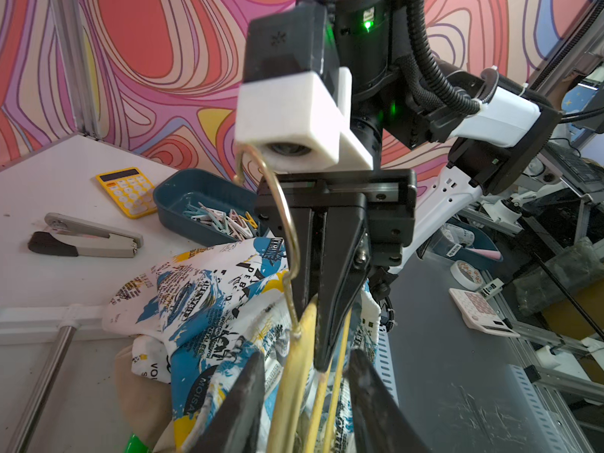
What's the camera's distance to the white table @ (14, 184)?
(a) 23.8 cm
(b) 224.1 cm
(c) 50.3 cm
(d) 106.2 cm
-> c
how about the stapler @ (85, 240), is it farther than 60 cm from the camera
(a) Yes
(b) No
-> b
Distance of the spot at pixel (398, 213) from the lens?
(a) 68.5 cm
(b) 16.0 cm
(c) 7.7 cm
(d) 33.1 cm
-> b
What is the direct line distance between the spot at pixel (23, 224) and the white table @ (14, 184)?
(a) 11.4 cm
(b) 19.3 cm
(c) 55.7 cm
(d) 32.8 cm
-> a
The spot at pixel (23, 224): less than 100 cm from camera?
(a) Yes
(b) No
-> a
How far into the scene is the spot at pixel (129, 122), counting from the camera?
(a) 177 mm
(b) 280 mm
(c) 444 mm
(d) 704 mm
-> d
